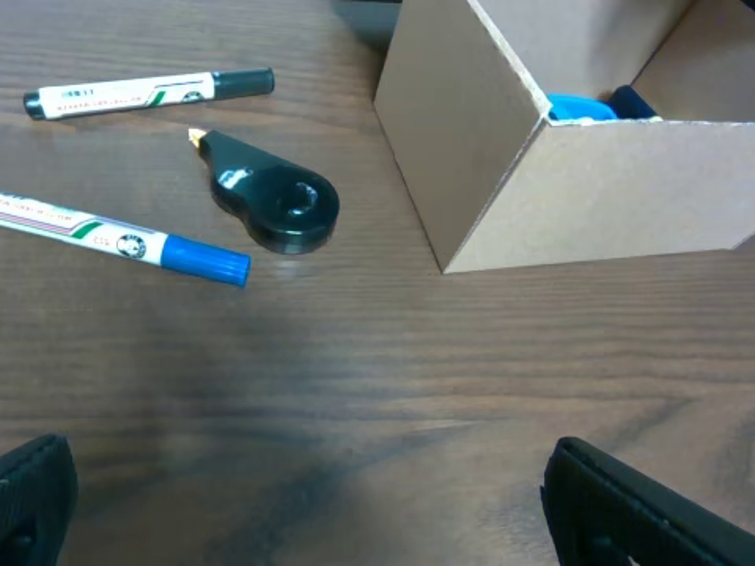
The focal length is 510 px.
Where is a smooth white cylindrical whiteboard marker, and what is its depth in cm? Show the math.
Pixel: (55, 102)
Opposite edges: (24, 105), (274, 82)
Size in pixels = √((274 − 24)² + (105 − 82)²) = 251 px
Physical size ≈ 14.0 cm
Depth = focal length × physical size / size in pixels = 510 × 14.0 / 251 = 28.4 cm
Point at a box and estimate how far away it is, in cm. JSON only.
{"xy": [538, 189], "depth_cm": 21.1}
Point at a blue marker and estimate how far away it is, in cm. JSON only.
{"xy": [79, 228], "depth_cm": 22.6}
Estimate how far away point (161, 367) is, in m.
0.212
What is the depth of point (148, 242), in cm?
22.7
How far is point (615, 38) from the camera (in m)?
0.321
